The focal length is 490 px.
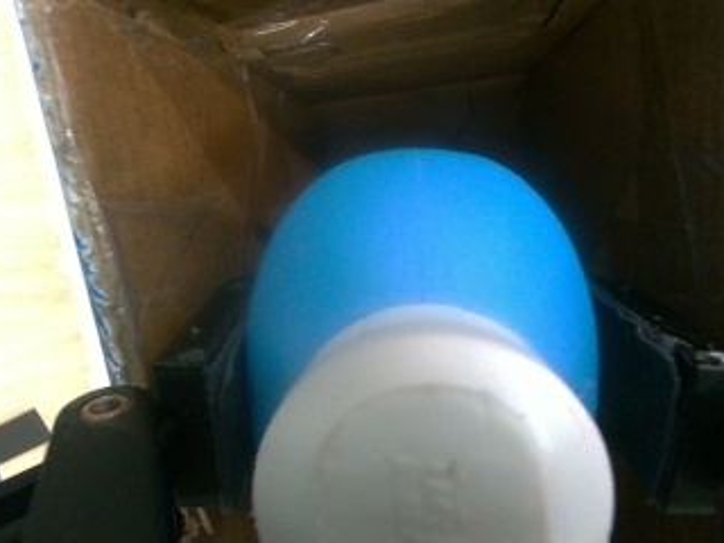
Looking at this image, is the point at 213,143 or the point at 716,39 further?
the point at 213,143

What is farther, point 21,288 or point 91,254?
point 21,288

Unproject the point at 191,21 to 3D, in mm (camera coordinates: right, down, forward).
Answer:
(-35, -51, 101)

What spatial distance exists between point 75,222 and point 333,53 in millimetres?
96

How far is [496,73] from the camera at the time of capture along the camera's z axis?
0.645 feet

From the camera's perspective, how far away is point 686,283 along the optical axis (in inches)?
3.12

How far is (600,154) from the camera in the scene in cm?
13.0

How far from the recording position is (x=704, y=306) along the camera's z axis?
7.5 cm

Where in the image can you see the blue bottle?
(421,272)

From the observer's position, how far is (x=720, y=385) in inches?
2.45

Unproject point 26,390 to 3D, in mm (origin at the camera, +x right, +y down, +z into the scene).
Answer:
(-191, 68, 282)

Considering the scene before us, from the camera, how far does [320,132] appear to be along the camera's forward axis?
212 millimetres

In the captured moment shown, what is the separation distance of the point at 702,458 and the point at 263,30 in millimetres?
119

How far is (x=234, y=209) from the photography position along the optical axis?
115mm

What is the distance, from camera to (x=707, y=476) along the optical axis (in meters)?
0.067

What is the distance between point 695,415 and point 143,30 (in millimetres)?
105

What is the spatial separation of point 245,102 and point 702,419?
11.7cm

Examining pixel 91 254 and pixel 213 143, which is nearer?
pixel 91 254
